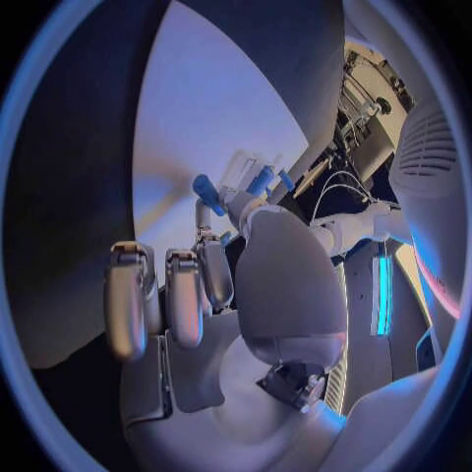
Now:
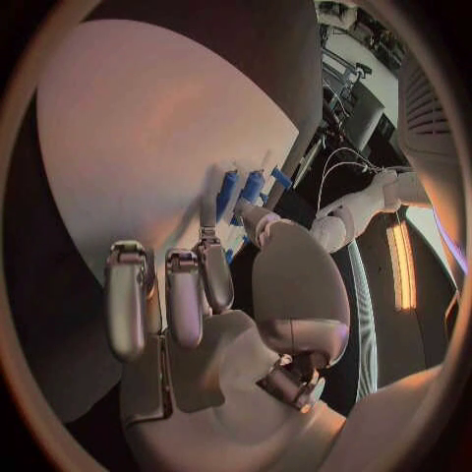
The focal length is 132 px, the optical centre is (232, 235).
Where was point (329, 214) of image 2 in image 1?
[322, 225]
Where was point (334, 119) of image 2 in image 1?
[343, 144]
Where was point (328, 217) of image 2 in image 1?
[320, 228]
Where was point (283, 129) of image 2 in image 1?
[295, 139]
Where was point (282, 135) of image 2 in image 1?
[293, 144]
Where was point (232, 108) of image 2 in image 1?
[263, 113]
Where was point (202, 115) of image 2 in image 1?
[243, 112]
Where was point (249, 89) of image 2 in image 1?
[277, 103]
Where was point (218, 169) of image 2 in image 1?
[242, 154]
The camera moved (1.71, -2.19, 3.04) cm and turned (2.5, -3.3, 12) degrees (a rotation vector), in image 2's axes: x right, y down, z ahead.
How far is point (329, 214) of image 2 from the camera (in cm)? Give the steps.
Same point in image 1: (322, 225)
Lens distortion: too large to triangulate
Depth by eye ≈ 30.8 cm
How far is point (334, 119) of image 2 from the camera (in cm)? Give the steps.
Same point in image 1: (343, 144)
Lens distortion: too large to triangulate
Depth by eye ≈ 45.1 cm
